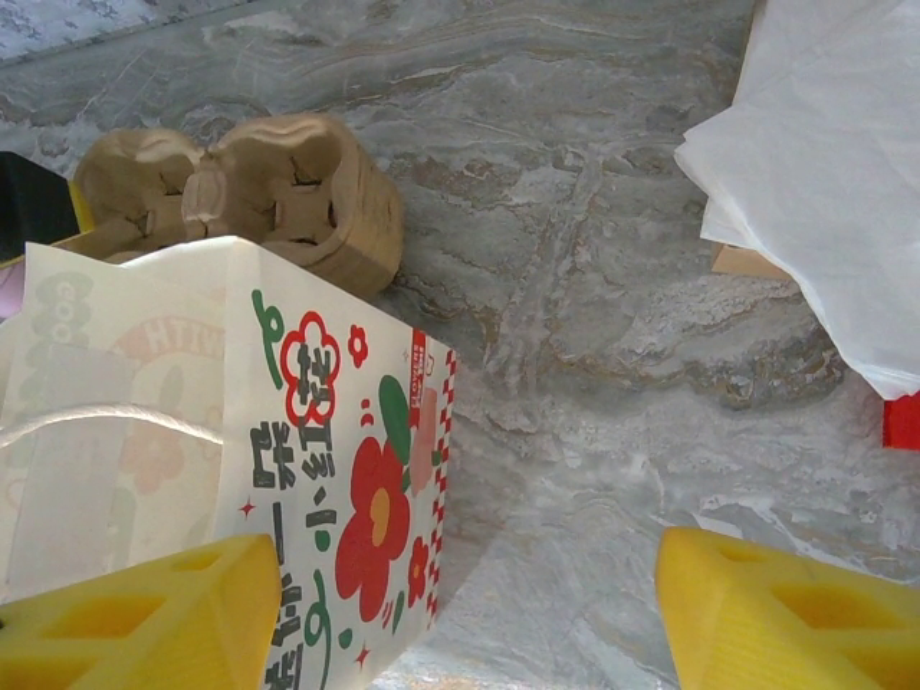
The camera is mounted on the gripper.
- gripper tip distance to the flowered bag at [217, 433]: 5.0 inches
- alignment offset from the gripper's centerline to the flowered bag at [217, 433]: 3.3 inches left, 1.4 inches down
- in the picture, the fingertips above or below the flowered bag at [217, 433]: below
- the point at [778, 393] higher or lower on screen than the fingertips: higher
